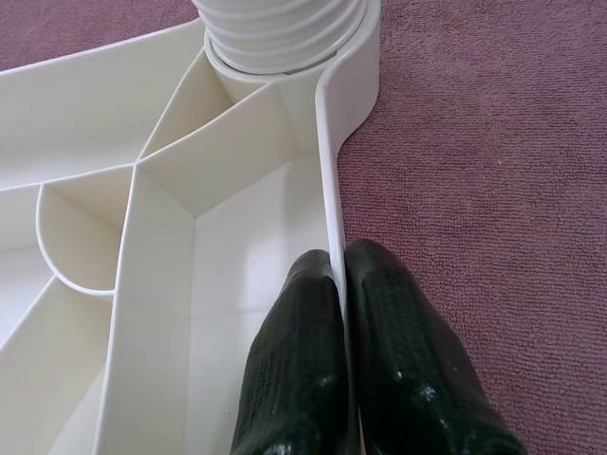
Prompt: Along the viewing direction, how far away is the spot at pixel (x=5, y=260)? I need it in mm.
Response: It's roughly 171 mm from the lens.

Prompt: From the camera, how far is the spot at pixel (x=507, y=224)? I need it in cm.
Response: Its depth is about 11.5 cm.

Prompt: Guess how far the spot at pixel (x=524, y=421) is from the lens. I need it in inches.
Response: I'd estimate 3.6 in.

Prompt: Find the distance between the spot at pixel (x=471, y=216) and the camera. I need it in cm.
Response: Roughly 11.9 cm.

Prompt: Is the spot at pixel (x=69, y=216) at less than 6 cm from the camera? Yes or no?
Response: no

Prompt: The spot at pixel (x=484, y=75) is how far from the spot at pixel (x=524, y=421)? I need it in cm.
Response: About 11.4 cm apart.

